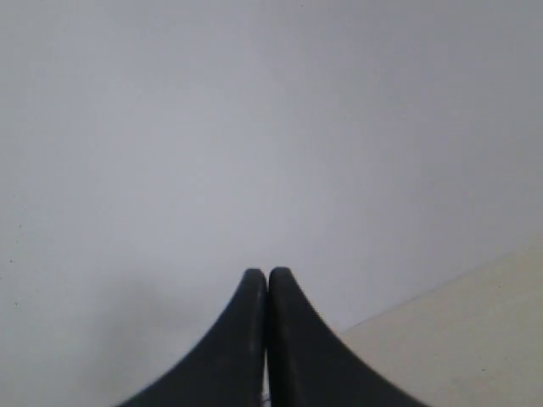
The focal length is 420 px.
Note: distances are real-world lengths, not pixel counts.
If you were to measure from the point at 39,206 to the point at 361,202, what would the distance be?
51.7 centimetres

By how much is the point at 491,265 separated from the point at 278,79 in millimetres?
442

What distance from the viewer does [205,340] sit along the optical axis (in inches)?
3.10

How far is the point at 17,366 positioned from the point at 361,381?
0.83 m

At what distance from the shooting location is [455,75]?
643 millimetres

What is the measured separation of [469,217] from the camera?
670 millimetres

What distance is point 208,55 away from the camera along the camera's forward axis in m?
0.65

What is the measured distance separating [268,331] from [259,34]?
1.966 ft

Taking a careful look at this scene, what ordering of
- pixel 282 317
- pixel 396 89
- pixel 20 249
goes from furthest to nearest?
pixel 20 249 → pixel 396 89 → pixel 282 317

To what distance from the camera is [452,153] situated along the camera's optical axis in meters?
0.66

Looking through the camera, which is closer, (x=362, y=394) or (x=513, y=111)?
(x=362, y=394)

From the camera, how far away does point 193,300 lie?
694 millimetres

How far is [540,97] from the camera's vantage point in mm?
644

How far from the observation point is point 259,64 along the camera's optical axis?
2.119 feet

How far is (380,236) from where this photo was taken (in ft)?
2.22

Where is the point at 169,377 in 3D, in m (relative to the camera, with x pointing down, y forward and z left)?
(0.032, 0.068, 0.016)

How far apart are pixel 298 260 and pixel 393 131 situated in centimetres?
25.5

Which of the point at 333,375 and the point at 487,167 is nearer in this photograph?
the point at 333,375

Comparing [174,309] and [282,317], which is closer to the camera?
[282,317]

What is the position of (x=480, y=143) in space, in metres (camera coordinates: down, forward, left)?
(-0.057, 0.655, -0.330)

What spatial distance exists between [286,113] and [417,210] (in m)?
0.26

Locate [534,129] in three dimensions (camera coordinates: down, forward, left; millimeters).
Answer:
(-78, 651, -411)

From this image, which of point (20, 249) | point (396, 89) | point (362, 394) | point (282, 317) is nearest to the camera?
point (362, 394)
